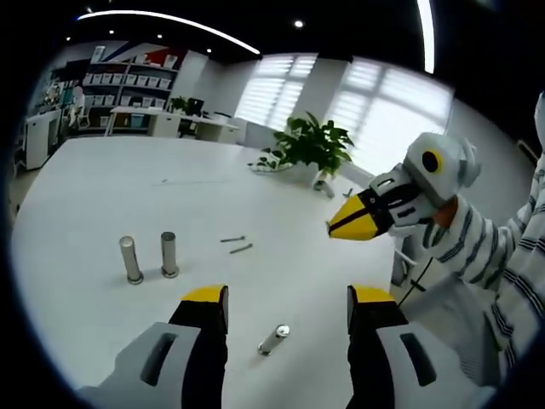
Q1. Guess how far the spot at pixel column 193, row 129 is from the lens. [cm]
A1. Approximately 334.9 centimetres.

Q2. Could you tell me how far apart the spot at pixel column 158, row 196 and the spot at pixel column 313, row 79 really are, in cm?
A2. roughly 321.1 centimetres

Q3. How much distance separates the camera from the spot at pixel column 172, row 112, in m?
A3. Estimated at 2.413 metres.

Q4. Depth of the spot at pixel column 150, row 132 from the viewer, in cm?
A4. It's 228.5 centimetres away.

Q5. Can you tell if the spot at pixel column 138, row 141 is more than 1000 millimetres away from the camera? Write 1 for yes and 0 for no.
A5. 0

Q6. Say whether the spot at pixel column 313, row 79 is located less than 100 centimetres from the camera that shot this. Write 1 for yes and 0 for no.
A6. 0

